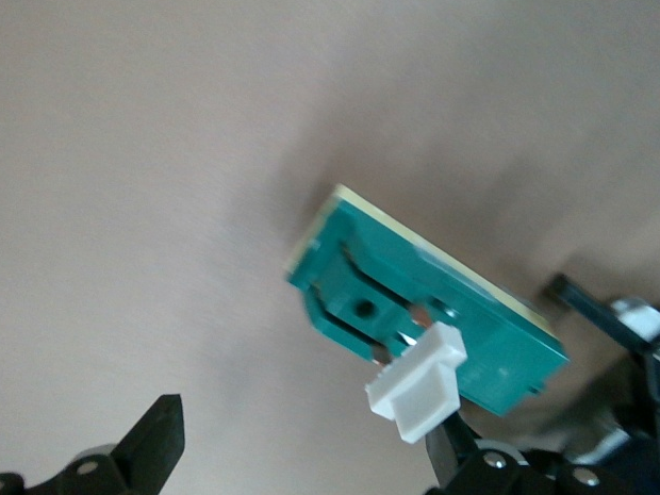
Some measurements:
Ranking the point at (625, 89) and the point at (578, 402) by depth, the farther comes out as the point at (578, 402).
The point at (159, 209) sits 19.9 cm from the camera.
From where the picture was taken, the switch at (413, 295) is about 15.0 cm away.
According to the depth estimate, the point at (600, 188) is 17.2 cm from the camera.
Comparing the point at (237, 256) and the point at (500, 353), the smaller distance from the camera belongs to the point at (500, 353).
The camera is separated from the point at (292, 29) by 16.1 cm.
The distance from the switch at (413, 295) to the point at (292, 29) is 11.3 cm.
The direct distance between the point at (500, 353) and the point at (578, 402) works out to 8.6 cm.
